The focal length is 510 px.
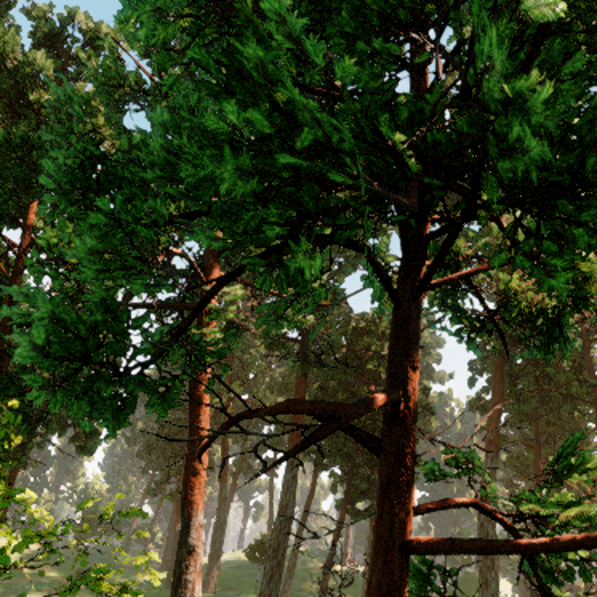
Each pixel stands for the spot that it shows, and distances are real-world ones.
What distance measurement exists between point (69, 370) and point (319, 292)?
215cm

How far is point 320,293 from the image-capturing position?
3.90 m

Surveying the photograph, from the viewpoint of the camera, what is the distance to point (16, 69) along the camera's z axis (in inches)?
1051

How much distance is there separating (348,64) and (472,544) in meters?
4.05

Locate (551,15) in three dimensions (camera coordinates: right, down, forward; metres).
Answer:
(1.00, -1.10, 2.18)

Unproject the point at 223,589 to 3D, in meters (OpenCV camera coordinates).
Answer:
(-7.63, 29.58, 48.60)

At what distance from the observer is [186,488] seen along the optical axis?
14.4 meters

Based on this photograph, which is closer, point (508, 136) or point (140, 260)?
point (508, 136)

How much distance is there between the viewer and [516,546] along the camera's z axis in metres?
4.00

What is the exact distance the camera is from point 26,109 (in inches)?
1098

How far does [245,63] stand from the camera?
8.24 feet

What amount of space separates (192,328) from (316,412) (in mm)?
11449

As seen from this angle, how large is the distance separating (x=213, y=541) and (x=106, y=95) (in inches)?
1746

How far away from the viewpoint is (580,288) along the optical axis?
762 cm

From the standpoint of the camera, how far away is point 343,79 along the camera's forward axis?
231 cm

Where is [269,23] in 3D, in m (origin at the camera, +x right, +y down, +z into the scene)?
(-0.13, -1.18, 2.39)

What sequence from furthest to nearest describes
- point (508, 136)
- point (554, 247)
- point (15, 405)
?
point (15, 405)
point (554, 247)
point (508, 136)

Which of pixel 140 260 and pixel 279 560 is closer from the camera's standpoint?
pixel 140 260

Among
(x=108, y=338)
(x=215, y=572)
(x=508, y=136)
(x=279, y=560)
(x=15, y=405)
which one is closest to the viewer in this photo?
(x=508, y=136)

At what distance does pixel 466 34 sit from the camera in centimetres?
569

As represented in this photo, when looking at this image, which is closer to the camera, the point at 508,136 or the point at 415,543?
the point at 508,136

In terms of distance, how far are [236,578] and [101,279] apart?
58.6 meters

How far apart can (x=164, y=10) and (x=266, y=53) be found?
528 mm
